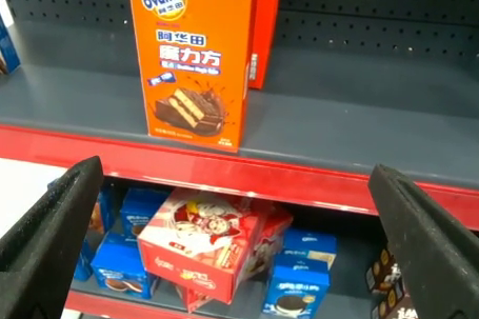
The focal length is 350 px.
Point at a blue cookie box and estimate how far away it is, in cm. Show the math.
Location: (298, 275)
Endpoints: (268, 282), (325, 292)
Span in pixels = √((325 − 268)² + (292 − 282)²) = 58 px
Physical span ≈ 9.9 cm
Distance from the camera = focal length × physical span ÷ span in pixels = 350 × 9.9 ÷ 58 = 59.7 cm
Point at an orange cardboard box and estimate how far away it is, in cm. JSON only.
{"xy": [193, 30], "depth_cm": 27.6}
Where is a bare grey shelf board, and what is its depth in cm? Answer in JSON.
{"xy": [352, 110], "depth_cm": 43.1}
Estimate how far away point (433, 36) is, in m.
0.512
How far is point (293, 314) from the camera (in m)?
0.658
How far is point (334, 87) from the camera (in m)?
0.468
